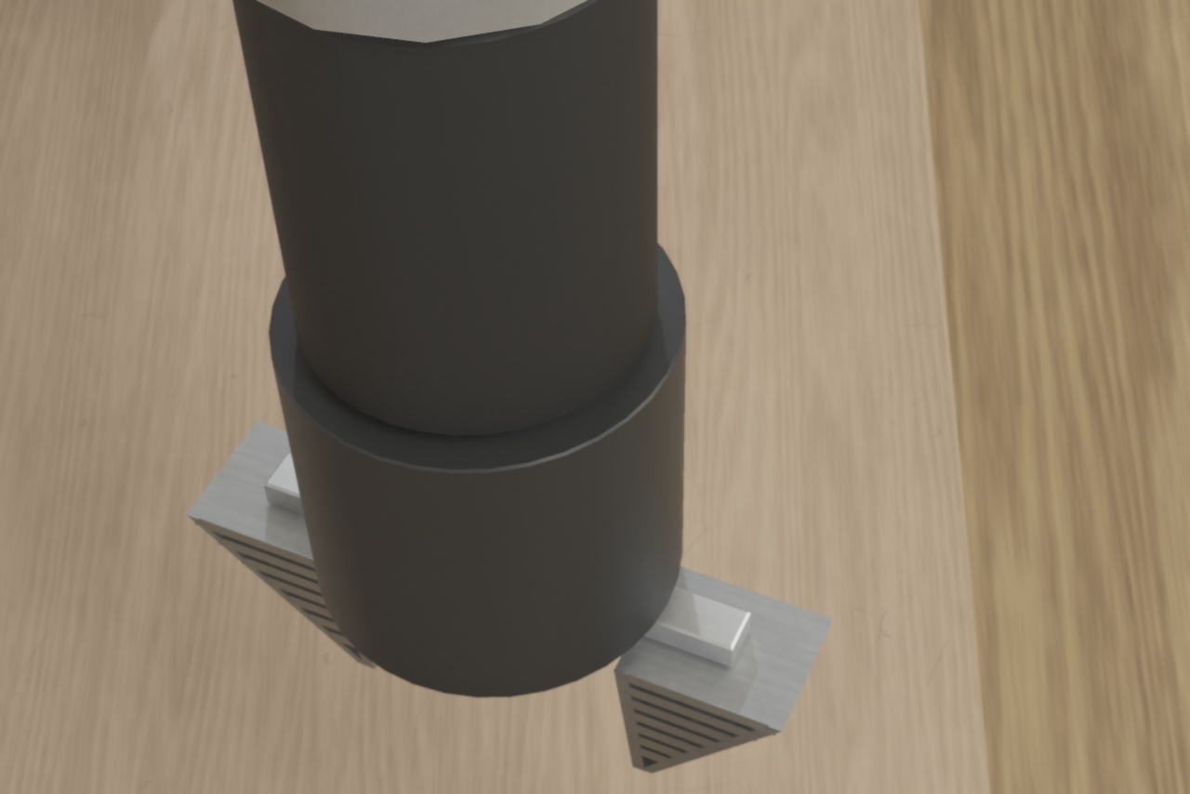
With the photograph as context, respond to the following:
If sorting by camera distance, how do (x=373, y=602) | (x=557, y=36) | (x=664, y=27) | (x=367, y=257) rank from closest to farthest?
(x=557, y=36) < (x=367, y=257) < (x=373, y=602) < (x=664, y=27)

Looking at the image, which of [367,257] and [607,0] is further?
[367,257]

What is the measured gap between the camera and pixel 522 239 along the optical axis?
0.272 m

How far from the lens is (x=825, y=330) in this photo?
2.061ft

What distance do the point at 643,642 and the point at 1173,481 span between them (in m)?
1.110

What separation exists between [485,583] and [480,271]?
0.065 meters

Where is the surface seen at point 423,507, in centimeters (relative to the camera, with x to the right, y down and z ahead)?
(-2.7, 1.7, 30.6)

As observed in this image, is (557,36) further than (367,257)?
No

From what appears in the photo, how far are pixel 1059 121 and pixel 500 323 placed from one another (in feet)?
4.319

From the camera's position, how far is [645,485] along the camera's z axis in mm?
322

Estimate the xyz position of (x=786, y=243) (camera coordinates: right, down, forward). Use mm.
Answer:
(62, -50, 642)

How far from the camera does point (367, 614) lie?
1.108 ft

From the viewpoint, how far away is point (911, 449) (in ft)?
2.002

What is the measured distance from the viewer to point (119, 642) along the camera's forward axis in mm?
576

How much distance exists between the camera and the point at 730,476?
23.80 inches

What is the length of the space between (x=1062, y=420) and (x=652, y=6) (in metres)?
1.193

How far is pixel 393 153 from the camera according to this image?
0.259 meters

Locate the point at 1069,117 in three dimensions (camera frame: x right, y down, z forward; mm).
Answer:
(368, -216, 1531)

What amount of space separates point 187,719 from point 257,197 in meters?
0.176

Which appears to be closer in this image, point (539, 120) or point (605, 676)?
point (539, 120)

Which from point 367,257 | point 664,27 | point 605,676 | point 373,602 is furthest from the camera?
point 664,27

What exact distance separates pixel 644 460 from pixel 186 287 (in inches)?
13.56

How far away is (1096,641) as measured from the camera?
1.338 meters
